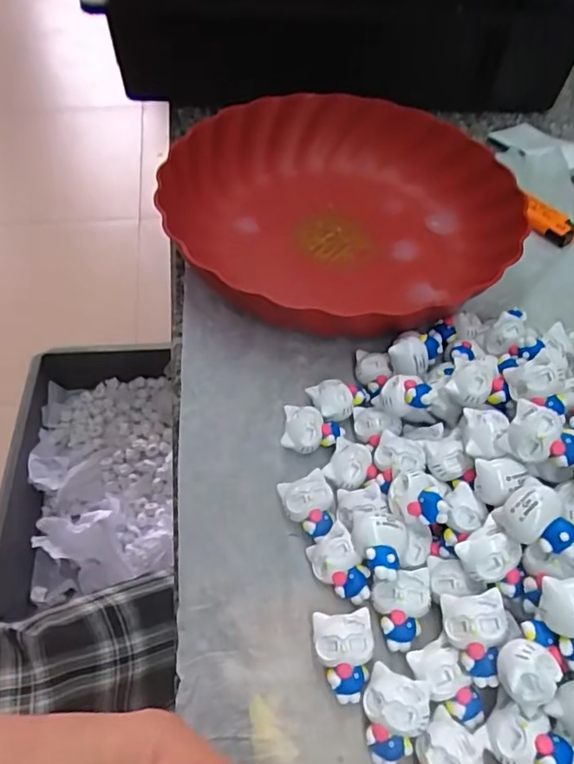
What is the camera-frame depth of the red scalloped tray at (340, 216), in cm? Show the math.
Edge pixels: (156, 209), (525, 209)
Actual span across the view ≈ 26.6 cm
Apparent span = 525 - 156 = 369 px
Focal length ≈ 570 px
Distance = focal length · actual span / apparent span = 570 · 26.6 / 369 = 41.1 cm
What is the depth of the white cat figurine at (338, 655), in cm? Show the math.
Edge pixels: (341, 614), (351, 704)
Actual span across the view ≈ 3.9 cm
Apparent span = √((351 - 341)² + (704 - 614)²) = 91 px
Distance = focal length · actual span / apparent span = 570 · 3.9 / 91 = 24.4 cm
